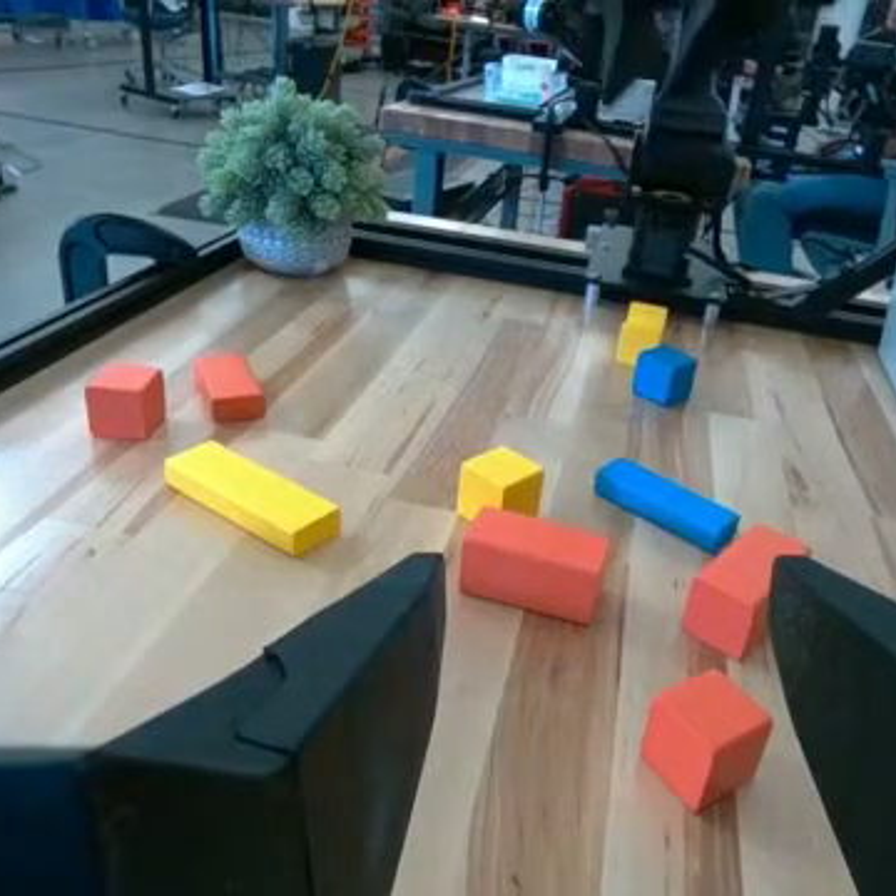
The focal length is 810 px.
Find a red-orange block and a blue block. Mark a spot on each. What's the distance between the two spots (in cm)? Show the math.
Red-orange block: pixel (705, 735), depth ≈ 26.7 cm
Blue block: pixel (628, 486), depth ≈ 43.2 cm
Gap across the image ≈ 7.7 cm
Depth gap = 43.2 - 26.7 = 16.5 cm
Distance = sqrt(gap across the image^2 + depth gap^2) = sqrt(7.7^2 + 16.5^2) = 18.2 cm
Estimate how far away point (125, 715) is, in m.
0.278
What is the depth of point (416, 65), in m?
5.403
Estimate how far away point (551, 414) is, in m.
0.526
